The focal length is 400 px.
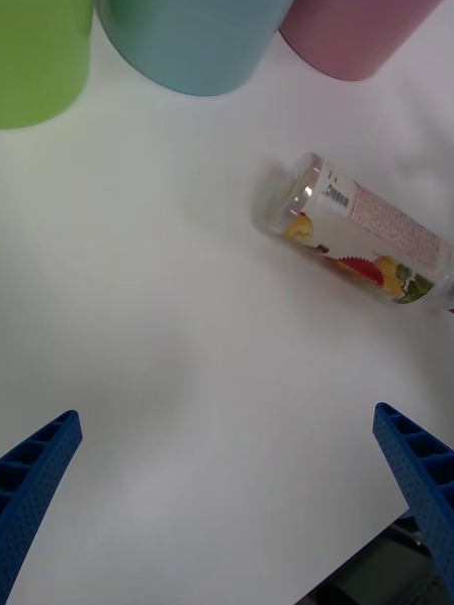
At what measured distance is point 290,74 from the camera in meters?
0.403

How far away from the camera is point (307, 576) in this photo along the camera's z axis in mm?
285

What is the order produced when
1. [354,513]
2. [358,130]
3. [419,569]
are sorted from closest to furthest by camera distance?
[354,513] < [358,130] < [419,569]

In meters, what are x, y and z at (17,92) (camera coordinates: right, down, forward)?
(-0.135, -0.136, 0.257)

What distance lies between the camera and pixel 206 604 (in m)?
0.258

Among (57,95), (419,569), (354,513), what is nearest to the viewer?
(57,95)

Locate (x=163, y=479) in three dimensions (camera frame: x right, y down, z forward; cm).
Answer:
(-4.3, 12.0, 26.8)

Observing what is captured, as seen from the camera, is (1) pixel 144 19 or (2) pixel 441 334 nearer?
(1) pixel 144 19

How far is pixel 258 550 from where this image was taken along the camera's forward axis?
10.94 inches

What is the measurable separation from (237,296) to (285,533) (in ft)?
0.594

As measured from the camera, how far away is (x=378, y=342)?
1.175 ft

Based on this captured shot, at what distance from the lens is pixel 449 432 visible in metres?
0.364

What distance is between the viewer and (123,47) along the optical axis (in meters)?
0.327

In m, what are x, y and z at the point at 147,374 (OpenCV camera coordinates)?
(-0.056, 0.051, 0.281)

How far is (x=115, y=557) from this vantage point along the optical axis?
24.7 centimetres

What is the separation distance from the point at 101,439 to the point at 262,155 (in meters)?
0.274

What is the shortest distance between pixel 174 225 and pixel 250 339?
0.109 m

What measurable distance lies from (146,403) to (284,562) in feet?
0.501

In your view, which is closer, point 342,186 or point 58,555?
point 58,555

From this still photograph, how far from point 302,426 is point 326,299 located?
4.37 inches

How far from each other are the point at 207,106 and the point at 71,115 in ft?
0.387

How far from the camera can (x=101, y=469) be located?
0.256 m

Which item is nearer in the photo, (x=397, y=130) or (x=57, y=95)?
(x=57, y=95)
